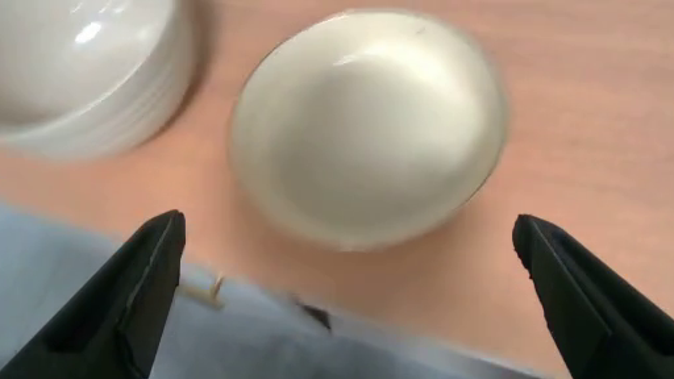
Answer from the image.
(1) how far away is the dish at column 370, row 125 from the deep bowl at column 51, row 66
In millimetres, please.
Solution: roughly 201mm
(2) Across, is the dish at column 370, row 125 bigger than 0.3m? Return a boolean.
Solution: False
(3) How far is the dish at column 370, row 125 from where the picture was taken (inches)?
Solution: 10.0in.
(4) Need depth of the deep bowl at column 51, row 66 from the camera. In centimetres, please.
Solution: About 26.8cm from the camera.
